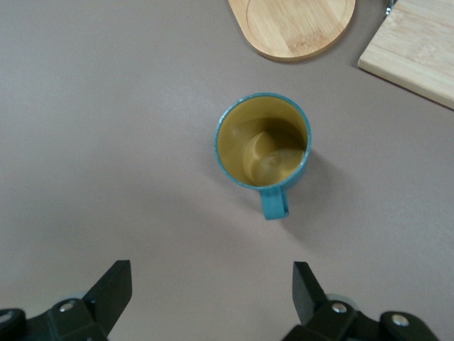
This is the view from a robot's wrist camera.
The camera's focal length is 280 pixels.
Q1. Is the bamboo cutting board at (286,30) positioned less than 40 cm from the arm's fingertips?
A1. yep

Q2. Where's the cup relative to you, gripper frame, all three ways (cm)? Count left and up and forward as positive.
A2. [-4.9, 9.1, 16.8]

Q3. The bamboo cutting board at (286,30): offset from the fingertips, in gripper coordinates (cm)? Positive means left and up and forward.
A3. [-7.9, 22.1, 18.9]

